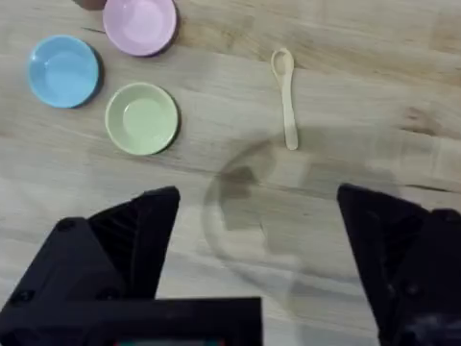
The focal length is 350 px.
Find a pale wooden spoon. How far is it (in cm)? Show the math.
Position in the image: (286, 96)
Edges: (281, 47), (287, 146)
Apparent size = sqrt((287 - 281)^2 + (146 - 47)^2) = 99 px
Real size: about 10.8 cm
Depth = focal length * real size / apparent size = 350 * 10.8 / 99 = 38.2 cm
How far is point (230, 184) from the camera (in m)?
0.394
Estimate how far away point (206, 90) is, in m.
0.389
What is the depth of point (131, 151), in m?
0.383
